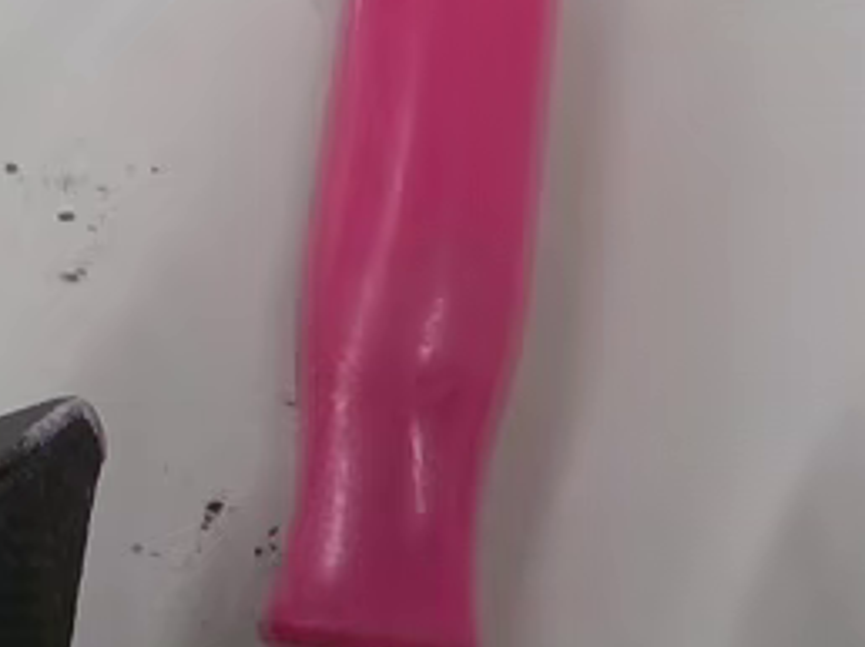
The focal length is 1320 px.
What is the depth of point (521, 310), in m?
0.116
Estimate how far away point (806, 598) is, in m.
0.118
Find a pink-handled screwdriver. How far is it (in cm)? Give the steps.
Location: (424, 269)
Endpoints: (301, 453), (481, 473)
Span in pixels = sqrt((481 - 301)**2 + (473 - 453)**2) = 181 px
True span ~ 1.5 cm
Depth = focal length * true span / span in pixels = 1320 * 1.5 / 181 = 10.9 cm
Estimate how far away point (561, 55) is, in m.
0.140
